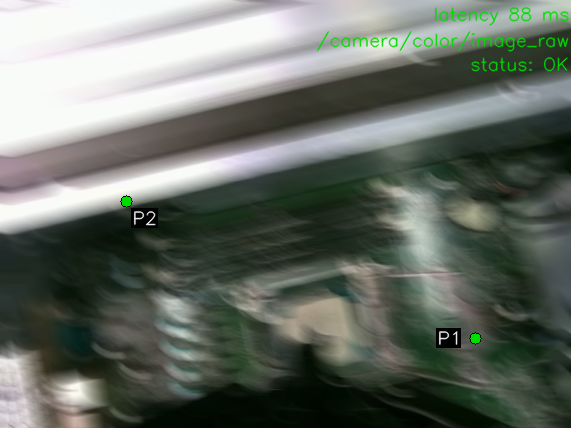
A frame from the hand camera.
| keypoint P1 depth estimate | 18 centimeters. |
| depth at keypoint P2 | 9 centimeters. |
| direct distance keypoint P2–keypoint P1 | 17 centimeters. |
